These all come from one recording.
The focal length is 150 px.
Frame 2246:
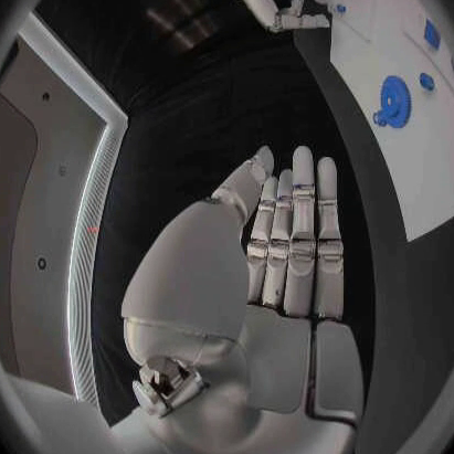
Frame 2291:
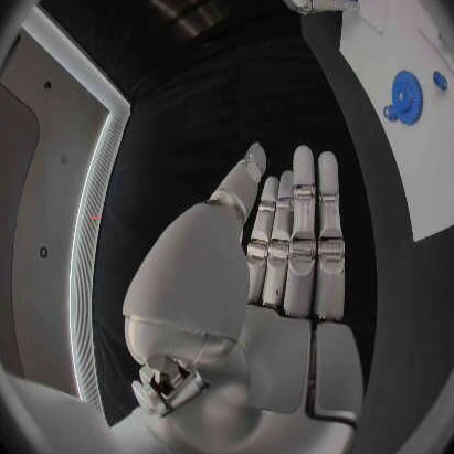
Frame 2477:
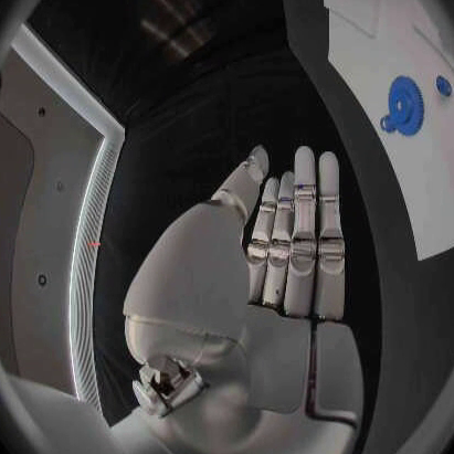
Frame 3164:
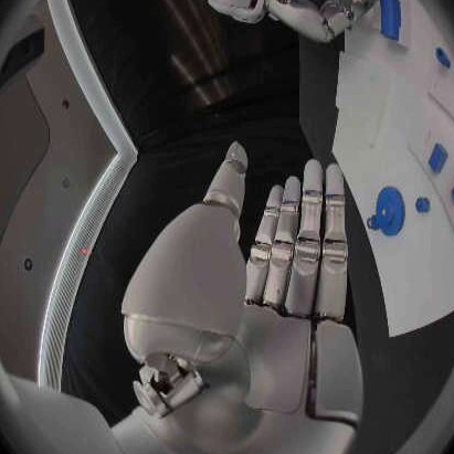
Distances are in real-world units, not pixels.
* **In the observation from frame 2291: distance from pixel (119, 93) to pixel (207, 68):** 1195 millimeters.
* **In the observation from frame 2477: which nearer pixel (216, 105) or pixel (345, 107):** Pixel (345, 107).
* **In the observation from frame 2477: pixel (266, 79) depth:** 720 millimeters.
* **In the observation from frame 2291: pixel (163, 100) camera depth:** 1073 millimeters.
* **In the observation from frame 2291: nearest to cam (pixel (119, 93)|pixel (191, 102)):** Pixel (191, 102).
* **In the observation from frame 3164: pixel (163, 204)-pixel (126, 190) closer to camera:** Pixel (163, 204).
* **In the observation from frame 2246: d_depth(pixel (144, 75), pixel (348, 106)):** 785 millimeters.
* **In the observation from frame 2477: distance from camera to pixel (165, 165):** 941 millimeters.
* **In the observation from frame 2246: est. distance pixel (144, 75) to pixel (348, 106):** 1621 millimeters.
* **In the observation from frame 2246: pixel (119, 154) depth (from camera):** 1325 millimeters.
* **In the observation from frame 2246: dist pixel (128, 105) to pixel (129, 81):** 299 millimeters.
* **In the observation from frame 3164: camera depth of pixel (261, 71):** 806 millimeters.
